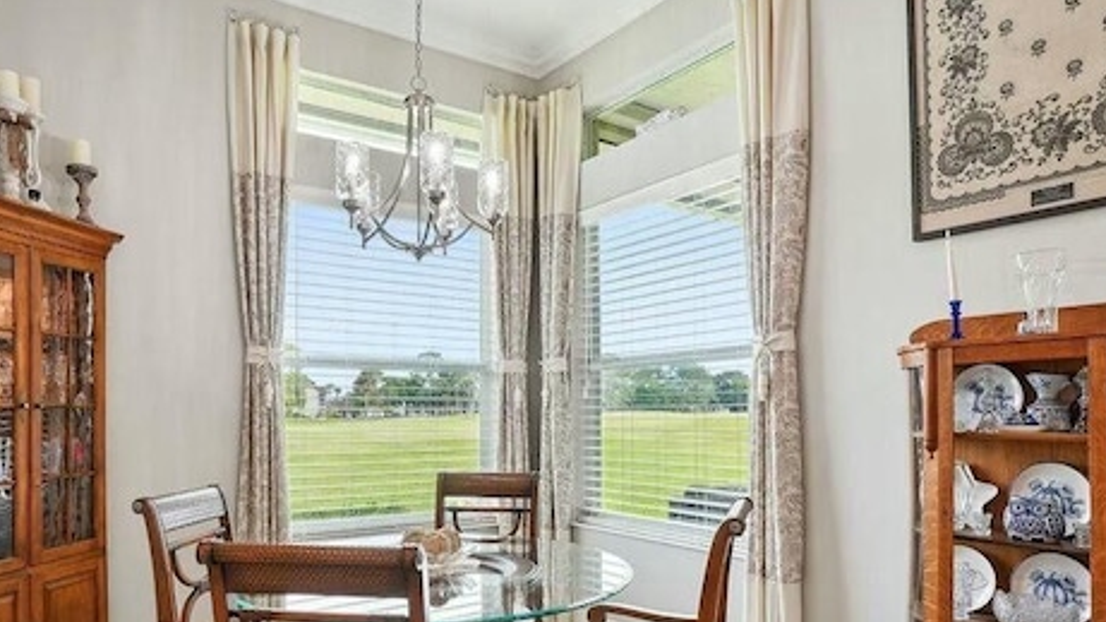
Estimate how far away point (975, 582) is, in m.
2.35
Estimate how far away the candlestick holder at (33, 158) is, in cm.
291.4
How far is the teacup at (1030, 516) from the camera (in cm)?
221.7
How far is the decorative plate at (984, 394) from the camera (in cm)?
232.8
